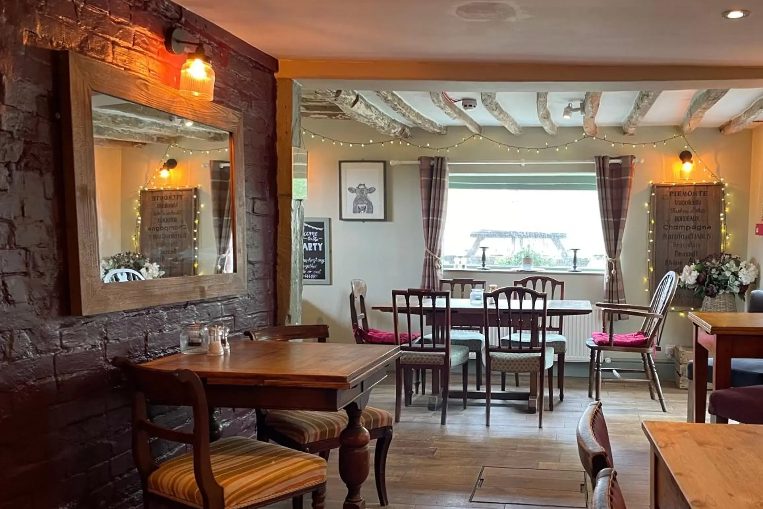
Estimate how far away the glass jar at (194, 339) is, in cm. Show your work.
Edge pixels: (193, 322), (193, 352)
Actual size: about 11.5 cm
Size in pixels = 352 - 322 = 30 px
Focal length: about 670 px
Depth = focal length * actual size / size in pixels = 670 * 11.5 / 30 = 256.8 cm
